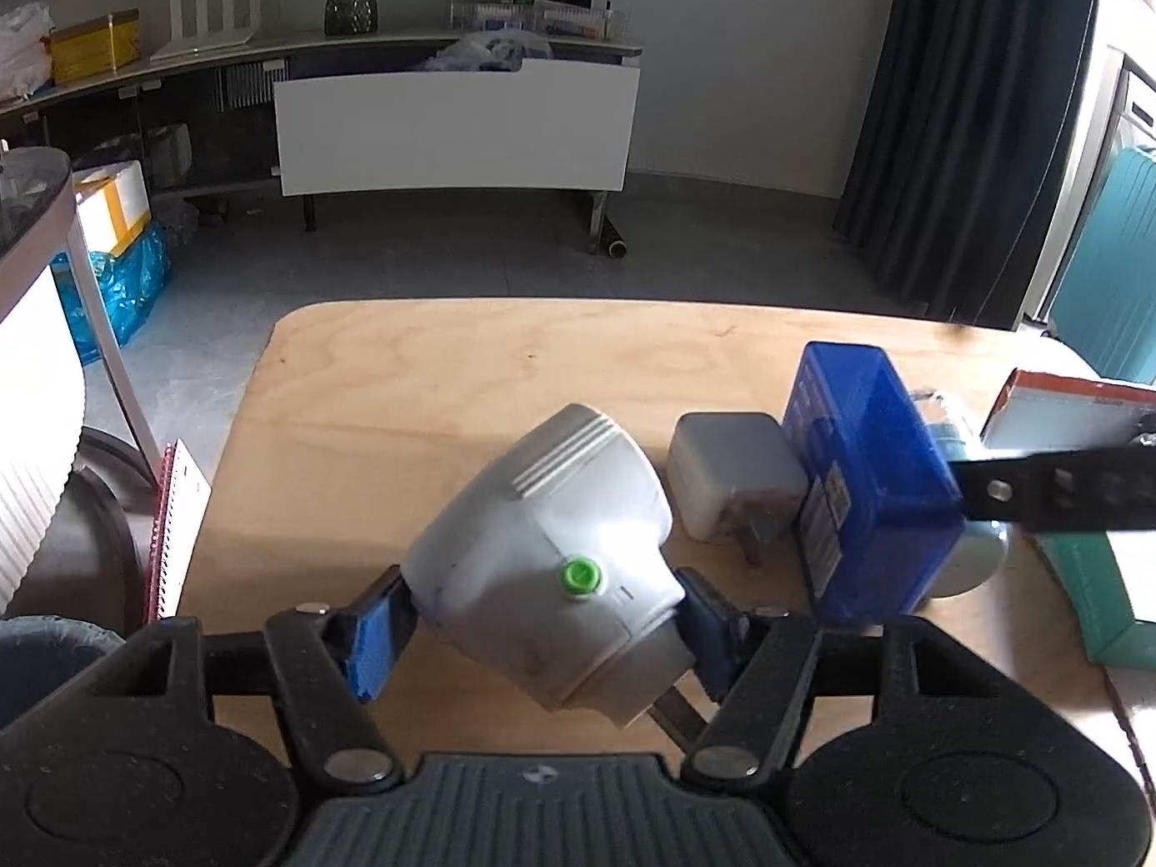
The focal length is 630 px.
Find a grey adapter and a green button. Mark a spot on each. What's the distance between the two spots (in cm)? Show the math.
Grey adapter: pixel (728, 468), depth: about 19.2 cm
Green button: pixel (583, 577), depth: about 11.9 cm
Difference in the image plane: about 5.3 cm
Depth difference = 19.2 - 11.9 = 7.3 cm
Total distance = sqrt(difference in the image plane^2 + depth difference^2) = sqrt(5.3^2 + 7.3^2) = 9.0 cm
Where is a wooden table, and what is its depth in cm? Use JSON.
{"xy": [396, 401], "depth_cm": 25.6}
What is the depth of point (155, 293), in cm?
96.5
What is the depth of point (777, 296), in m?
1.203
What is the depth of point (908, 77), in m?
1.085
